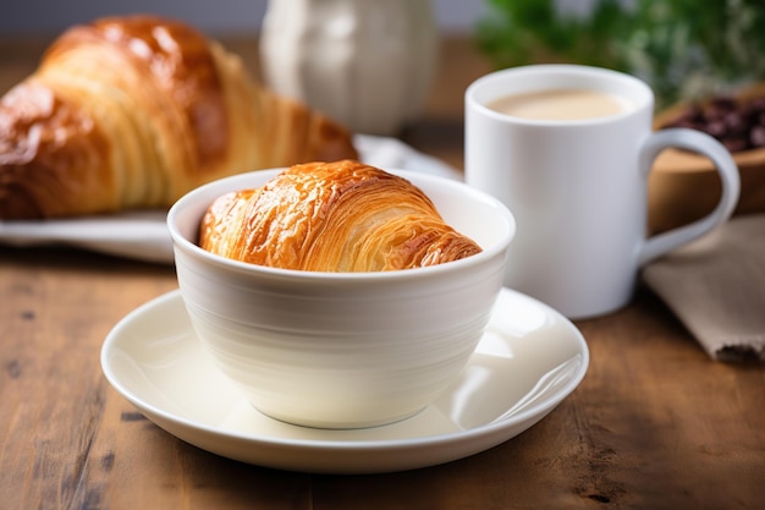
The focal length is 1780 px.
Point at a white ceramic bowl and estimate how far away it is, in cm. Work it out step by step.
Pixel: (344, 316)
Endpoints: (192, 323), (490, 308)
Size in the image = sqrt((490 - 192)^2 + (323 - 308)^2) = 298 px
True size ≈ 10.5 cm
Distance from the camera = focal length * true size / size in the image = 1780 * 10.5 / 298 = 62.7 cm
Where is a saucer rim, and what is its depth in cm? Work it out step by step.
Pixel: (353, 445)
Endpoints: (108, 379), (570, 394)
Size in the image = sqrt((570 - 108)^2 + (394 - 379)^2) = 462 px
True size ≈ 16.1 cm
Distance from the camera = focal length * true size / size in the image = 1780 * 16.1 / 462 = 62.0 cm
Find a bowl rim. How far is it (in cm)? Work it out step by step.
Pixel: (330, 274)
Endpoints: (169, 230), (513, 235)
Size in the image = sqrt((513 - 169)^2 + (235 - 230)^2) = 344 px
True size ≈ 12.2 cm
Distance from the camera = focal length * true size / size in the image = 1780 * 12.2 / 344 = 63.1 cm
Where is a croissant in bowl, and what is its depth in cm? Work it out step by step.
Pixel: (331, 221)
Endpoints: (204, 217), (480, 248)
Size in the image = sqrt((480 - 204)^2 + (248 - 217)^2) = 278 px
True size ≈ 10.1 cm
Distance from the camera = focal length * true size / size in the image = 1780 * 10.1 / 278 = 64.7 cm
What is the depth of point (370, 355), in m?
0.620
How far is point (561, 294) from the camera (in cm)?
80.2
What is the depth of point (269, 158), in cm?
95.7
